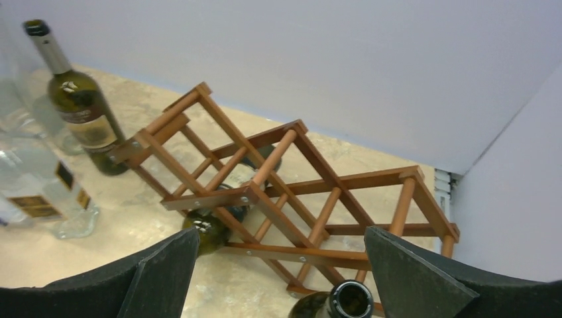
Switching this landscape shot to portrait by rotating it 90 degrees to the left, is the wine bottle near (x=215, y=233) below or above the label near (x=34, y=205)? above
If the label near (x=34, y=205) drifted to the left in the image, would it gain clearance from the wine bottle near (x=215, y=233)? yes
